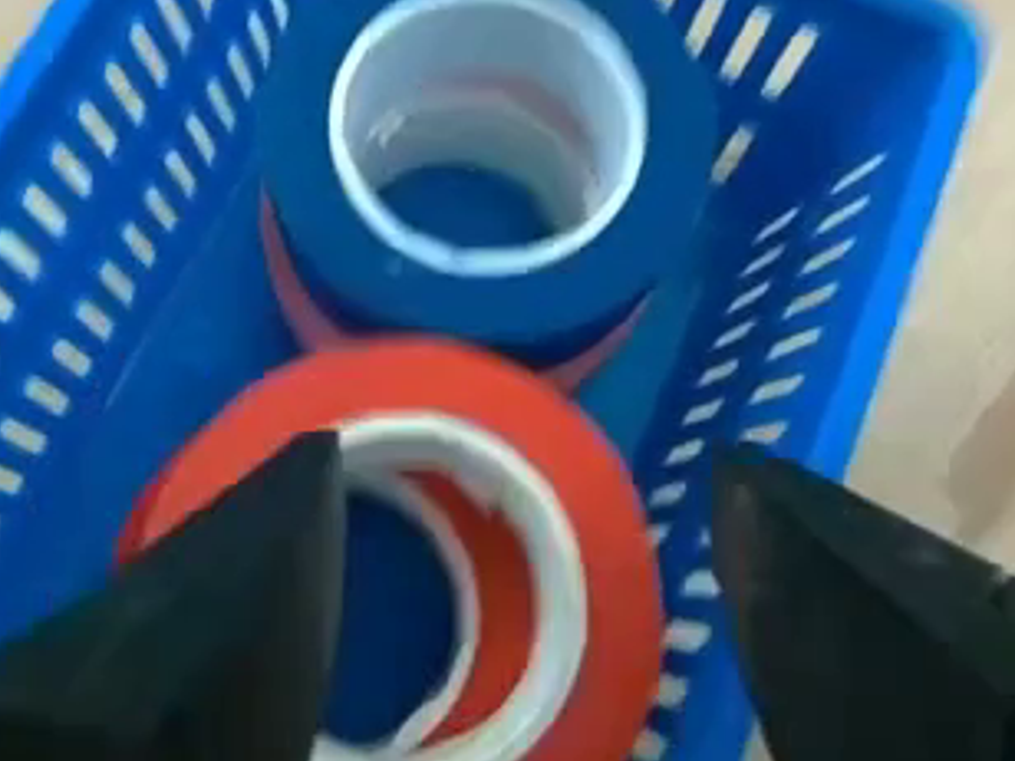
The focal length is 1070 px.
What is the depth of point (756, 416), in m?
0.157
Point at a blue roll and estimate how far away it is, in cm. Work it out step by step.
Pixel: (492, 90)
Edges: (261, 100), (711, 187)
Size in the image = sqrt((711 - 261)^2 + (187 - 100)^2) = 458 px
True size: about 7.1 cm
Depth = focal length * true size / size in the image = 1070 * 7.1 / 458 = 16.6 cm
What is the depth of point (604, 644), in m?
0.138
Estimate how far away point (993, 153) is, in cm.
23.1
